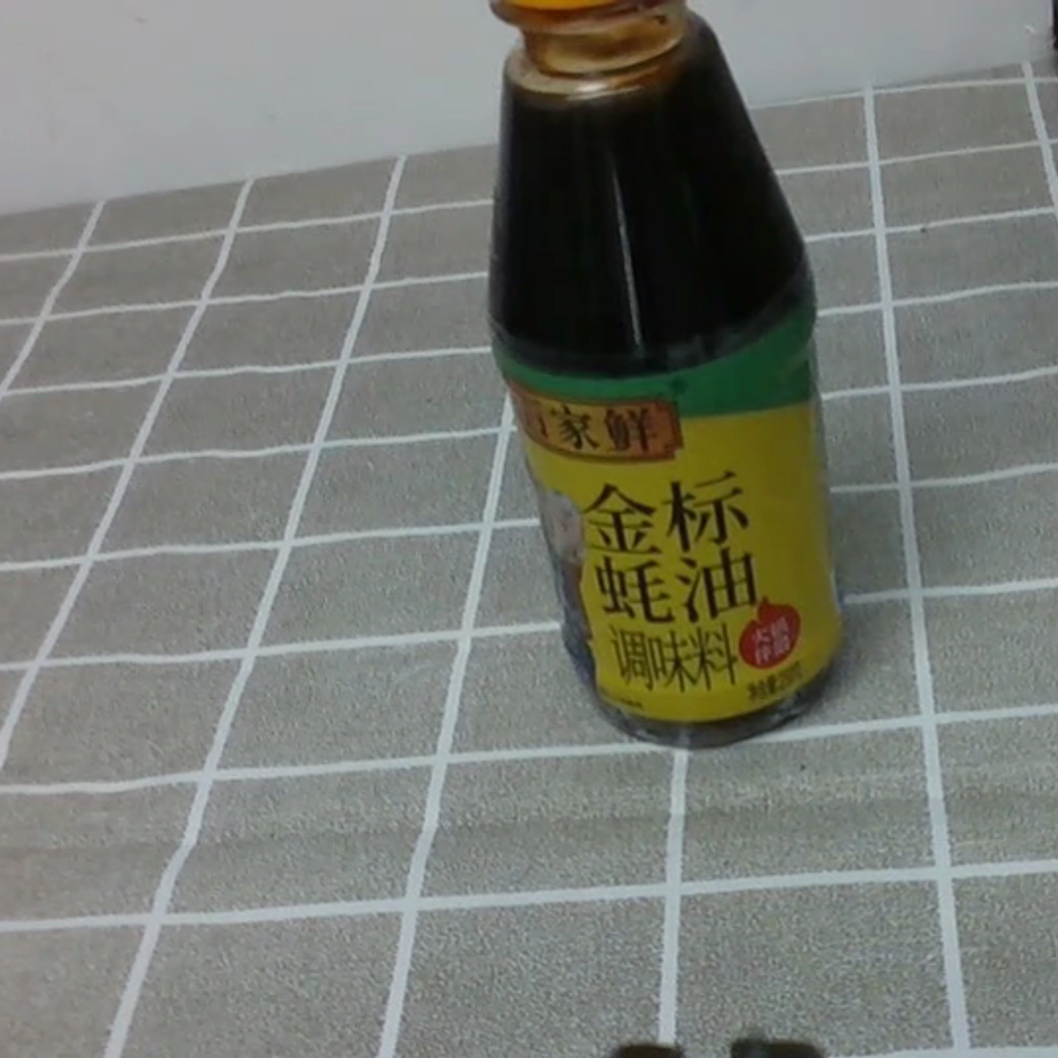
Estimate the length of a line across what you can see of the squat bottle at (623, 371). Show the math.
Real size ≈ 5.3 cm
Edges: (505, 382), (812, 355)
Apparent size = sqrt((812 - 505)^2 + (382 - 355)^2) = 308 px
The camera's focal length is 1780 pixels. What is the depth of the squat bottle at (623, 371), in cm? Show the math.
Distance = focal length * real size / apparent size = 1780 * 5.3 / 308 = 30.6 cm
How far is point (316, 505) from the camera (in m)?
0.42
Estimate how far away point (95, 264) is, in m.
0.53
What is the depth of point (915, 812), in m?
0.32
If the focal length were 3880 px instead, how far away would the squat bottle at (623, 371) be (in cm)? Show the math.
Distance = focal length * real size / apparent size = 3880 * 5.3 / 308 = 66.8 cm
